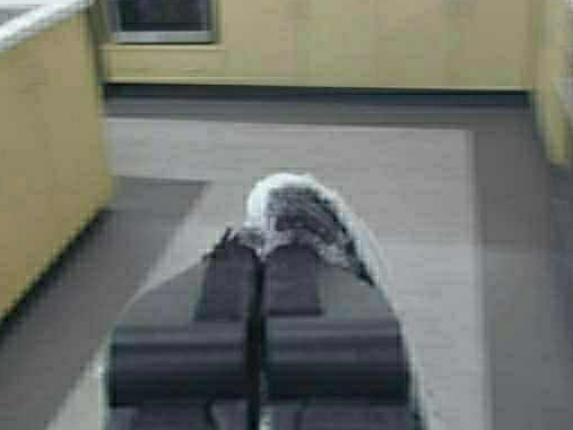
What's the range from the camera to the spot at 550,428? 169.0 centimetres, roughly.
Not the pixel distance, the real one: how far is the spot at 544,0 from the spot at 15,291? Best guess: 229.4 centimetres.
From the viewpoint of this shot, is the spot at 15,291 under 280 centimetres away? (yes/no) yes
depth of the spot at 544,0 Roughly 293.7 centimetres.
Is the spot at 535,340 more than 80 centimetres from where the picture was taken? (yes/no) yes
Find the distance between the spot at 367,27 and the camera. Its depth is about 329.0 centimetres.
